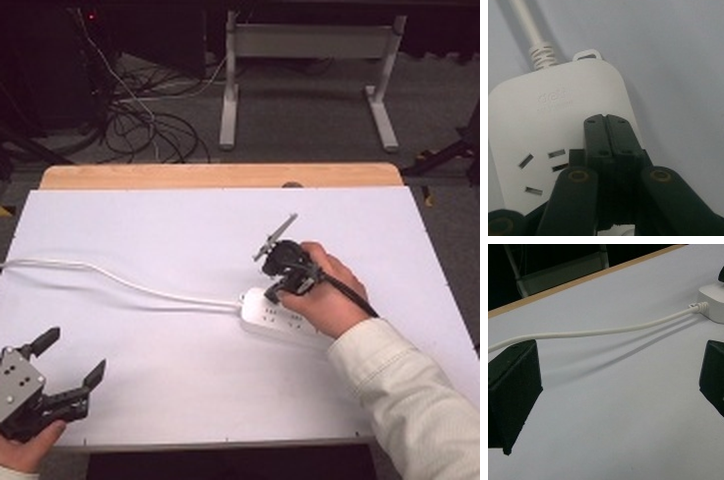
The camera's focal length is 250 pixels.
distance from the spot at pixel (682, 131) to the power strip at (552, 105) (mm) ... 78
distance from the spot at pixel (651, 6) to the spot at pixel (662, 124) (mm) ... 71
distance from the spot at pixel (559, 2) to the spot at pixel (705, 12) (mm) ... 87
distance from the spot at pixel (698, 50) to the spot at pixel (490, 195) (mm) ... 144
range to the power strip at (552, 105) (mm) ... 107
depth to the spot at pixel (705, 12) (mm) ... 154
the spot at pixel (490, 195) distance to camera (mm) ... 129
